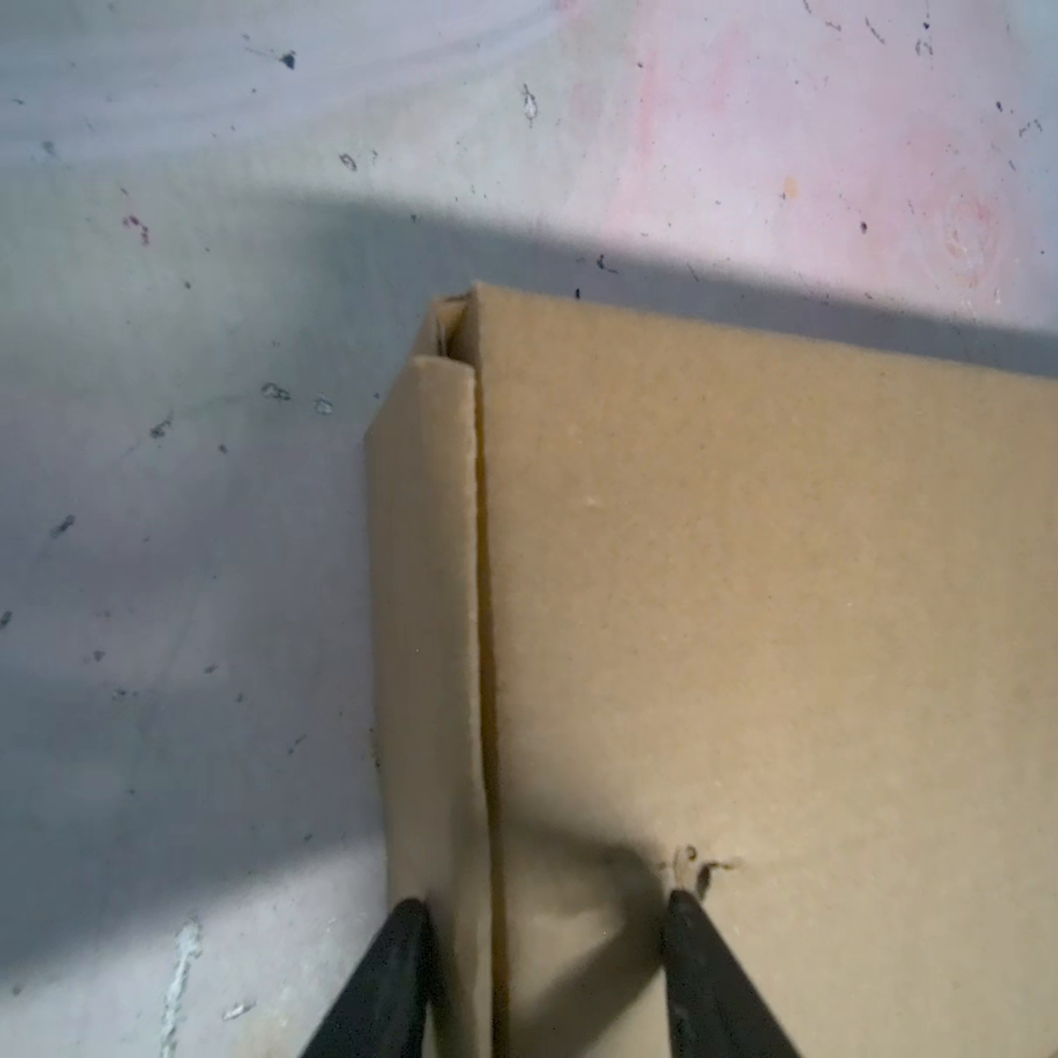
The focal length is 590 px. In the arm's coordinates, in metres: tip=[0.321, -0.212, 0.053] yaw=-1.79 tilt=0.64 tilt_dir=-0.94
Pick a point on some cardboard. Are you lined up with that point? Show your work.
Cardboard: pixel (807, 607)
Where the gripper would land if lowered straight down: (535, 922)
Offset right in the image ≈ 0.052 m
Offset up in the image ≈ 0.045 m
Image right, in the arm's axes = (cos(yaw), sin(yaw)) = (cos(-1.79), sin(-1.79)) = (-0.217, -0.976)
Image up, in the arm's axes = (-sin(yaw), cos(yaw)) = (0.976, -0.217)
Move = offset right · image right + offset up · image up = 0.052 · (-0.217, -0.976) + 0.045 · (0.976, -0.217) = (0.033, -0.061) m
Goal = tip + move = (0.321, -0.212) + (0.033, -0.061) = (0.354, -0.273) m
Length of the move = √(0.033² + (-0.061)²) = 0.069 m
Lined up (within 0.02 m)? 0.069 ≥ 0.02, so no
